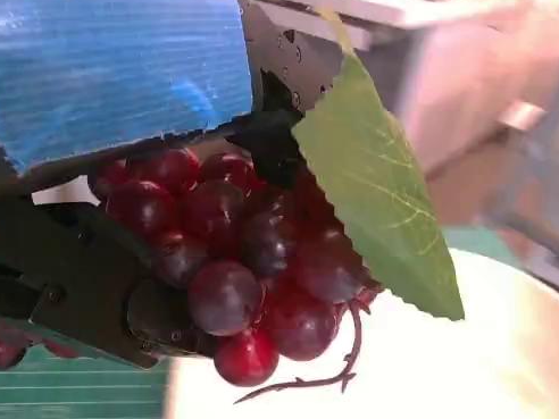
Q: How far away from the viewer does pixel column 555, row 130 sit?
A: 92.3 cm
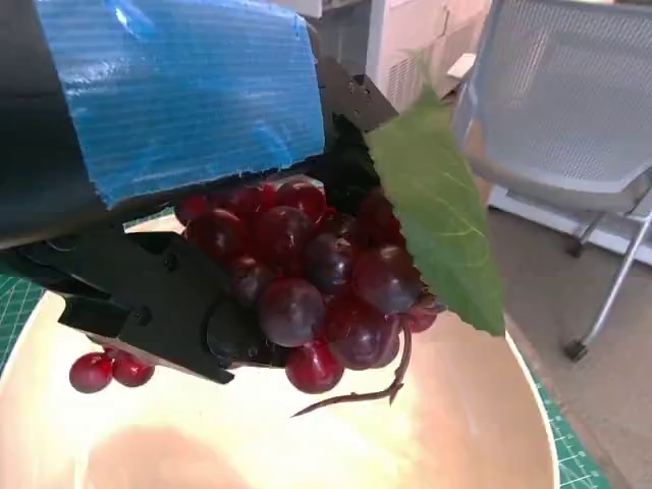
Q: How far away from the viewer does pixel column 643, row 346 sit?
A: 123.6 cm
